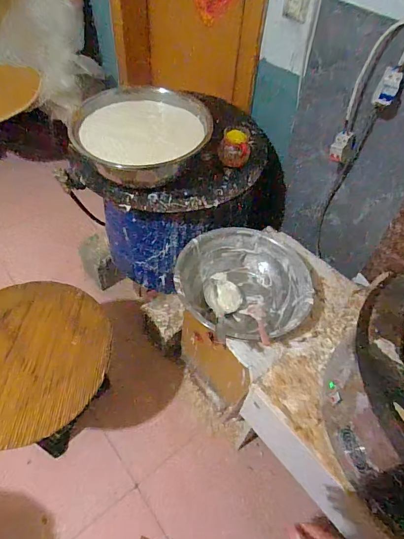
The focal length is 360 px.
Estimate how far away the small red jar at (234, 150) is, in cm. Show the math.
Endpoints: (234, 128), (234, 168)
Real size: about 11.5 cm
Size in the image = 168 - 128 = 40 px
Depth = focal length * real size / size in the image = 360 * 11.5 / 40 = 103.5 cm
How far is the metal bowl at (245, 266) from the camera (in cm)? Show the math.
Endpoints: (174, 284), (312, 284)
Real size: about 40.2 cm
Size in the image = 312 - 174 = 138 px
Depth = focal length * real size / size in the image = 360 * 40.2 / 138 = 104.9 cm
